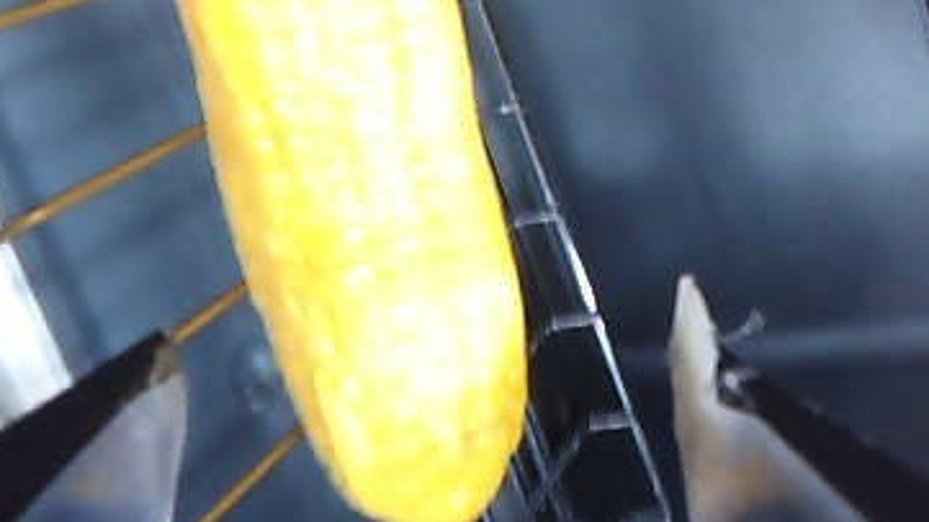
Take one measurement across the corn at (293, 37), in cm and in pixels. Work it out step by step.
Physical span ≈ 3.1 cm
Edges: (193, 55), (457, 9)
Span in the image = sqrt((457 - 193)^2 + (55 - 9)^2) = 268 px
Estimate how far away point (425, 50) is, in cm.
13.3
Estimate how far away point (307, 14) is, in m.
0.128
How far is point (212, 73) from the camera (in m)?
0.133
